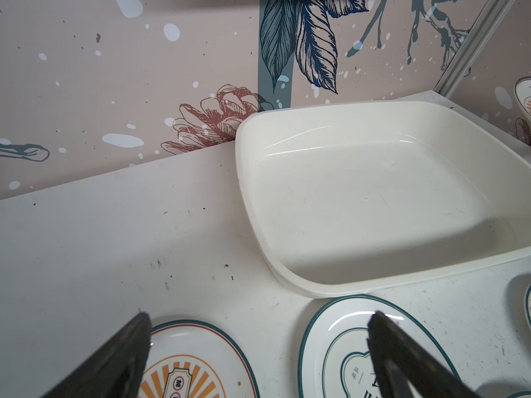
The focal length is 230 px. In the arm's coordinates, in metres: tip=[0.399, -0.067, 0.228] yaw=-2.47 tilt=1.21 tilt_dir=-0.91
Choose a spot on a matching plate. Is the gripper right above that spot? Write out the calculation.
Matching plate: pixel (336, 373)
Going straight down, the gripper lands at: (251, 379)
Gap right in the image ~ 0.098 m
Gap up in the image ~ 0.004 m
Image right, in the arm's axes = (cos(yaw), sin(yaw)) = (cos(-2.47), sin(-2.47)) = (-0.783, -0.622)
Image up, in the arm's axes = (-sin(yaw), cos(yaw)) = (0.622, -0.783)
Move = gap right * image right + gap up * image up = 0.098 * (-0.783, -0.622) + 0.004 * (0.622, -0.783) = (-0.074, -0.064) m
Target = tip + move = (0.399, -0.067) + (-0.074, -0.064) = (0.325, -0.131) m
Distance to move = sqrt((-0.074)**2 + (-0.064)**2) = 0.098 m
Lined up (within 0.02 m)? 0.098 >= 0.02, so no
